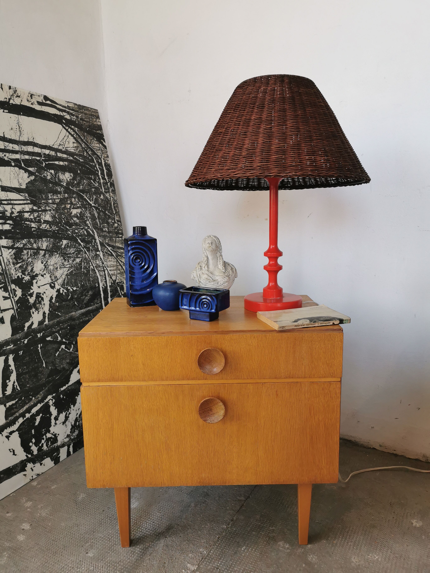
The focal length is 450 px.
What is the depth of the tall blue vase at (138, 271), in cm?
117.2
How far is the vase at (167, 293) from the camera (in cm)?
112.0
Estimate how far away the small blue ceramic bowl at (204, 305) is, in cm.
101.8
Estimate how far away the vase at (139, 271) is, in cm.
117.2
